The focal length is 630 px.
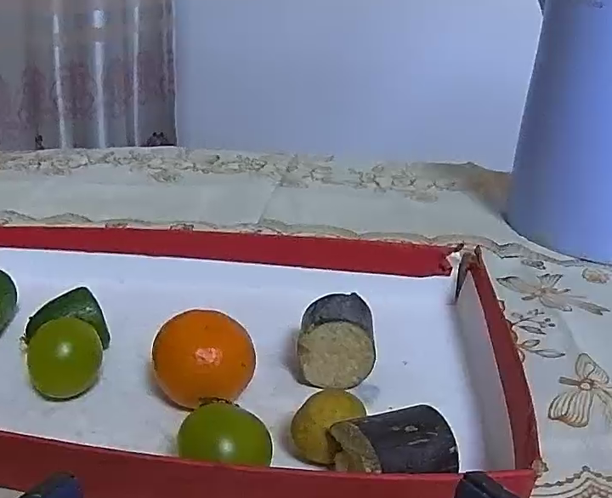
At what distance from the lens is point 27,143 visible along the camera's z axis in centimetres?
113.6

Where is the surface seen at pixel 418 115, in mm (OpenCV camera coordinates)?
(211, -252, 1165)

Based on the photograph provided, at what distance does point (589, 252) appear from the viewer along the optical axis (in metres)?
0.466

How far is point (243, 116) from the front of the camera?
1.346 meters

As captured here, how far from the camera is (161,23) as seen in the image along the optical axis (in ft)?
4.448

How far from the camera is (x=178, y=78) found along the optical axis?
139.7cm

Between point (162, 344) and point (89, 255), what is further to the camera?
point (89, 255)

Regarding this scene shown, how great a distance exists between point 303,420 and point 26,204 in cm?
39.3

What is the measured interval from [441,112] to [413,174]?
542 millimetres

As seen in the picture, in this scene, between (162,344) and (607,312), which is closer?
(162,344)

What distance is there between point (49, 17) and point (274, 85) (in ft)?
1.597

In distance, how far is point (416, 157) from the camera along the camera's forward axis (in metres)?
1.191

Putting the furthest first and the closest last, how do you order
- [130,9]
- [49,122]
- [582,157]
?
1. [130,9]
2. [49,122]
3. [582,157]

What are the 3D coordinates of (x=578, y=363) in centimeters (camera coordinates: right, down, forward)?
(14.7, 5.8, 31.6)

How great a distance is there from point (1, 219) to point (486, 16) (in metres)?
0.883

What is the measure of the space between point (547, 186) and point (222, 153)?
352 mm

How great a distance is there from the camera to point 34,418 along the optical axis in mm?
249

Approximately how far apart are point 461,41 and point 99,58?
0.742 meters

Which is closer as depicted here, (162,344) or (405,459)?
(405,459)

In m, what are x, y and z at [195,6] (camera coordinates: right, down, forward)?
(-0.235, -0.539, 1.318)

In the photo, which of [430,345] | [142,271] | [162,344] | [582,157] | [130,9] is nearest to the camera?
[162,344]

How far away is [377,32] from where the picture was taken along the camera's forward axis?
3.775ft

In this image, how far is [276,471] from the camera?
0.613 feet
